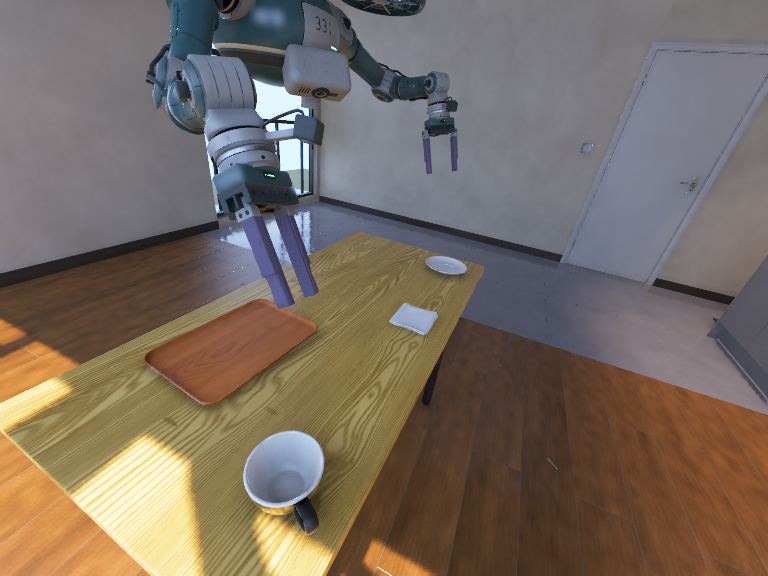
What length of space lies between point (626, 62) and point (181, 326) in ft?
12.83

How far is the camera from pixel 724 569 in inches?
42.63

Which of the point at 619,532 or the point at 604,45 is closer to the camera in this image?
the point at 619,532

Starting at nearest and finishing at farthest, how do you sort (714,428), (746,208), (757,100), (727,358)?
1. (714,428)
2. (727,358)
3. (757,100)
4. (746,208)

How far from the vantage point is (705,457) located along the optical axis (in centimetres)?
148.0

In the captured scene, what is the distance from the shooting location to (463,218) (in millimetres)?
3910

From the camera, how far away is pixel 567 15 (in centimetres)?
280.0

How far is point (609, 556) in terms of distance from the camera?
1.08 metres

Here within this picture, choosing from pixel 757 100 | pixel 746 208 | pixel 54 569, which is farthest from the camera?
pixel 746 208

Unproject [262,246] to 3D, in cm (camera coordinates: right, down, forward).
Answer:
(-12.5, -4.3, 31.9)

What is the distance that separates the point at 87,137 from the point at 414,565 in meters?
3.13

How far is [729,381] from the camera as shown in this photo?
2.01m

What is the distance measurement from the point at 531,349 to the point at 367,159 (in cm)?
321.8

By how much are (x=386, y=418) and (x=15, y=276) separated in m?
2.86

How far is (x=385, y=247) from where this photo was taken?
1337 millimetres

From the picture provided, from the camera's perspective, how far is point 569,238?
3481 mm

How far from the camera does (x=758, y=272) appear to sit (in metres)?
2.19

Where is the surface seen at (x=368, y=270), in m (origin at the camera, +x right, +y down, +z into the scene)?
(-0.056, -0.063, 1.120)

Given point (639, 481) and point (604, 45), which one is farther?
point (604, 45)

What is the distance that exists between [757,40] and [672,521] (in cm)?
352.5

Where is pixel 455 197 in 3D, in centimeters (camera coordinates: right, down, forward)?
(88.5, -112.0, 385.3)

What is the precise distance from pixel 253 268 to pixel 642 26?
3868 mm

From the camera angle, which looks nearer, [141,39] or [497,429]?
[497,429]
